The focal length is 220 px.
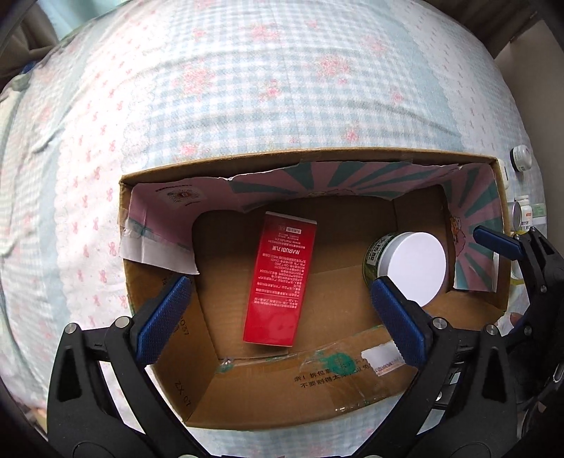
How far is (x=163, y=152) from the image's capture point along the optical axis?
0.196 meters

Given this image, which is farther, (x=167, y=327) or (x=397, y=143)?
(x=397, y=143)

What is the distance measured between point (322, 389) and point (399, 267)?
113 mm

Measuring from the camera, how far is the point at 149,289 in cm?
11.0

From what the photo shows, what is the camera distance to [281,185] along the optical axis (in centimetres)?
14.4

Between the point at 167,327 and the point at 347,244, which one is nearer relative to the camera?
the point at 167,327

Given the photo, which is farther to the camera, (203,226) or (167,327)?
(203,226)

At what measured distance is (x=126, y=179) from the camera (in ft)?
0.323

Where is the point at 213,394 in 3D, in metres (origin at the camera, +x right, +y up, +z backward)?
(-0.054, -0.142, -0.122)

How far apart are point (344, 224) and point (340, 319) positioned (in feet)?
0.319

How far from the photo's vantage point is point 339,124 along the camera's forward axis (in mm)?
214

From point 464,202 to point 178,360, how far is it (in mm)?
312

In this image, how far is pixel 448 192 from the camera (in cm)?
20.8

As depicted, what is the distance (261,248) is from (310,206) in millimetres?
67

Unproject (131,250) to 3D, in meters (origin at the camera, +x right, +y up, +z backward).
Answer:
(-0.084, -0.020, -0.100)

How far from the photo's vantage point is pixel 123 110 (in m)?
0.195

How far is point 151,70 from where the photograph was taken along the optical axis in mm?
201

